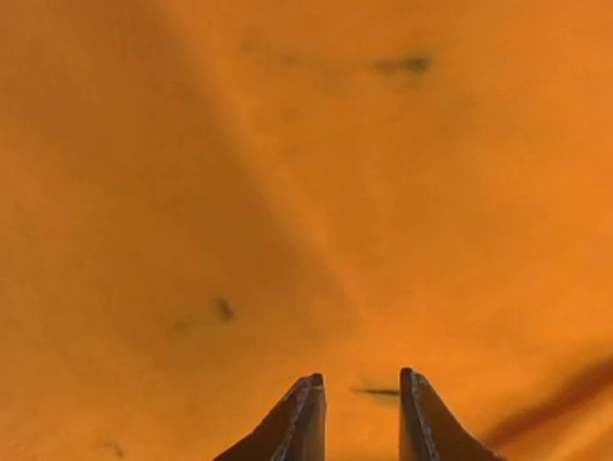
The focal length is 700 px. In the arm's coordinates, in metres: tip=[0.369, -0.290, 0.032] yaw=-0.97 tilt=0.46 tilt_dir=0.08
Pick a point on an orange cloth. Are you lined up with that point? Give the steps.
Orange cloth: at (155, 146)
Spot straight below the gripper: (337, 338)
Offset right in the picture ≈ -0.035 m
Offset up in the picture ≈ 0.050 m
Picture right, in the arm's axes = (cos(yaw), sin(yaw)) = (cos(-0.97), sin(-0.97)) = (0.565, -0.825)
Picture up, in the arm's axes = (-sin(yaw), cos(yaw)) = (0.825, 0.565)
Move = offset right * picture right + offset up * picture up = -0.035 * (0.565, -0.825) + 0.050 * (0.825, 0.565) = (0.021, 0.057) m
Goal = tip + move = (0.369, -0.290) + (0.021, 0.057) = (0.390, -0.233) m
Length of the move = sqrt(0.021^2 + 0.057^2) = 0.061 m
Lined up (within 0.02 m)? 0.061 >= 0.02, so no
